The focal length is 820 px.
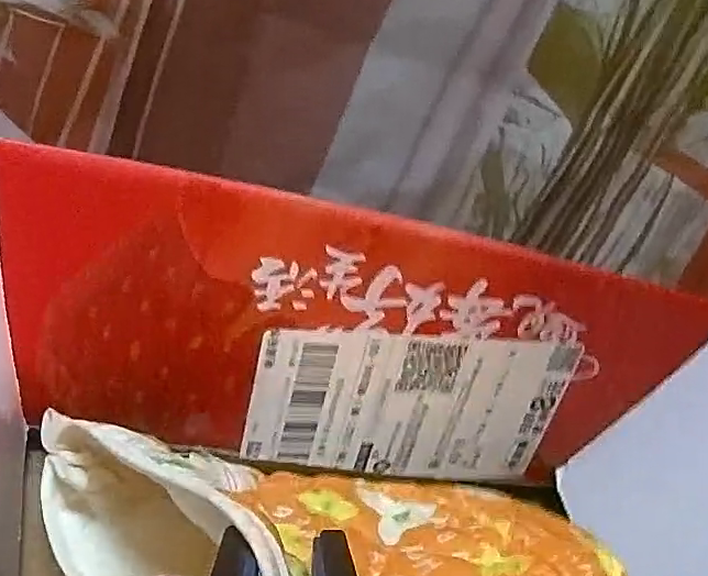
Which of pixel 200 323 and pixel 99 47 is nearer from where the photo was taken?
pixel 200 323

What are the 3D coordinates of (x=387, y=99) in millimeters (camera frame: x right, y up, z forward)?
(19, 105, 442)

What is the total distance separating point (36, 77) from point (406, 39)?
19.7cm

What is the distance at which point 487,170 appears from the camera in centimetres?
48.3

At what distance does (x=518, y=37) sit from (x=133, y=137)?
219 mm

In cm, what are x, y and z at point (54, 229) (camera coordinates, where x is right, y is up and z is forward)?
(-8.6, 1.8, 22.4)

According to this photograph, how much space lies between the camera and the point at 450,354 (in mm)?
287

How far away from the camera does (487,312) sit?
0.920ft

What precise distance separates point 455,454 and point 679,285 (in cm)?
31.5

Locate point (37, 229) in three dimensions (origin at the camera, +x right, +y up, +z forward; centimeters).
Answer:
(-9.1, 1.8, 22.3)

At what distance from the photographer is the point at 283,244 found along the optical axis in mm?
247

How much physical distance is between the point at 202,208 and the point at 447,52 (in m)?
0.244

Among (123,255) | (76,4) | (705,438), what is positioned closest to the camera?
(123,255)

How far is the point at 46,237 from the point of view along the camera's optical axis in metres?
0.225

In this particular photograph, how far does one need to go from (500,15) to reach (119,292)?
0.279m

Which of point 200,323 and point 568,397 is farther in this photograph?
point 568,397

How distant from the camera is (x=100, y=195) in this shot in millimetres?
222

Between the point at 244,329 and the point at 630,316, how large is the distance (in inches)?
5.78

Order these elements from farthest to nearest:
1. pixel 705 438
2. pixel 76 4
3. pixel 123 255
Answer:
1. pixel 76 4
2. pixel 705 438
3. pixel 123 255

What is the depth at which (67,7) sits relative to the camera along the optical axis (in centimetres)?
37.5

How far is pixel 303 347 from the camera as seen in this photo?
0.888 ft

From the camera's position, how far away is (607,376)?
0.314 meters

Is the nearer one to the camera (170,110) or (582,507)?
(582,507)
